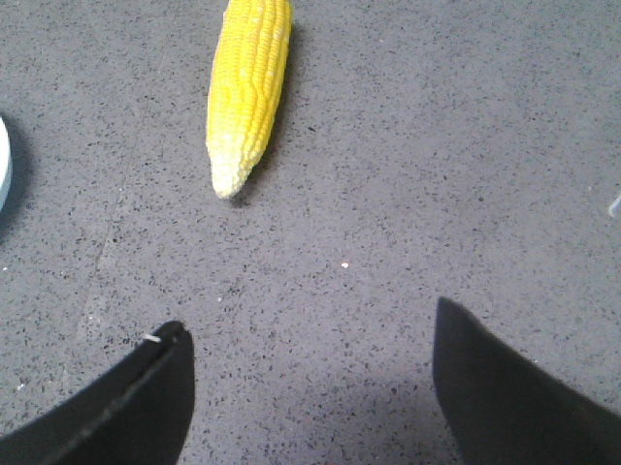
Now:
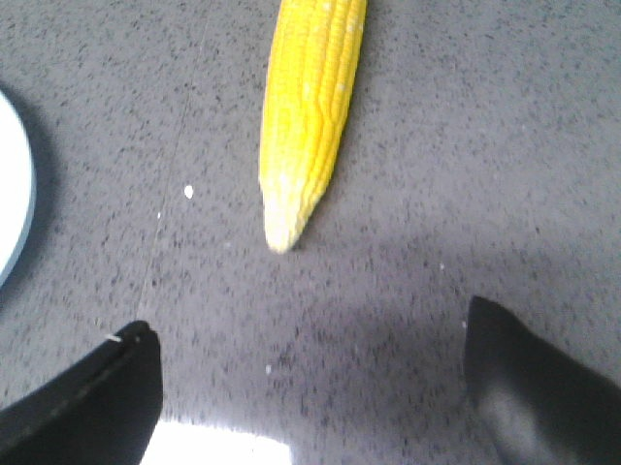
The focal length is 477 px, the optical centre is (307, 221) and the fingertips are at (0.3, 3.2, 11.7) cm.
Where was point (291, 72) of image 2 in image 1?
[229, 62]
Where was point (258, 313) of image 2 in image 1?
[209, 256]
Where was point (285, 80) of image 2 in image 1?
[225, 69]
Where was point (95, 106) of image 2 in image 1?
[68, 115]
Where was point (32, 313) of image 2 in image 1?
[1, 272]
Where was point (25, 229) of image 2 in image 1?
[2, 197]
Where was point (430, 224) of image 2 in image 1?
[356, 179]
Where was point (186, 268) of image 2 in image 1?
[144, 227]
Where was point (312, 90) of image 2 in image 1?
[246, 73]
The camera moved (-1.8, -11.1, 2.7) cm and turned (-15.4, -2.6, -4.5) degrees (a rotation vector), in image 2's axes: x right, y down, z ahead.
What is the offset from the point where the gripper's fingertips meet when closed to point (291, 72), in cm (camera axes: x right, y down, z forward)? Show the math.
Same point in image 1: (229, 62)
Lens distortion: small
With the camera's turn undone = (229, 62) rotated by (15.4, 2.6, 4.5) degrees = (262, -103)
Disparity in y = -103 − 72 = -175 px
Pixels from centre = -103 − 221 = -324 px
Depth = (focal length × move down − pixels from centre × move ahead) / disparity = (477 × (-11.1) − (-324) × 2.7) / (-175) = (-5294.7 − (-874.8)) / (-175) = -4419.9 / (-175) = 25.3 cm
Right of the camera = (x − centre x) × depth / focal length = (291 − 307) × 25.3 / 477 = -0.8 cm
Down from the camera = (y − centre y) × depth / focal length = (72 − 221) × 25.3 / 477 = -7.9 cm
Offset = (right, down, depth) − fingertips = (-0.8, -7.9, 25.3) − (0.3, 3.2, 11.7) = (-1.1, -11.1, 13.6) cm
Is that point where the fingertips would close? no
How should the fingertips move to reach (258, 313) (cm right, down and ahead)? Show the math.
Same point in image 1: (209, 256)
Lens distortion: small
With the camera's turn undone = (209, 256) rotated by (15.4, 2.6, 4.5) degrees = (232, 120)
Disparity in y = 120 − 313 = -193 px
Pixels from centre = 120 − 221 = -101 px
Depth = (focal length × move down − pixels from centre × move ahead) / disparity = (477 × (-11.1) − (-101) × 2.7) / (-193) = (-5294.7 − (-272.7)) / (-193) = -5022 / (-193) = 26.0 cm
Right of the camera = (x − centre x) × depth / focal length = (258 − 307) × 26.0 / 477 = -2.7 cm
Down from the camera = (y − centre y) × depth / focal length = (313 − 221) × 26.0 / 477 = 5.0 cm
Offset = (right, down, depth) − fingertips = (-2.7, 5.0, 26.0) − (0.3, 3.2, 11.7) = (-3.0, 1.8, 14.3) cm
Is that point where the fingertips would close? no
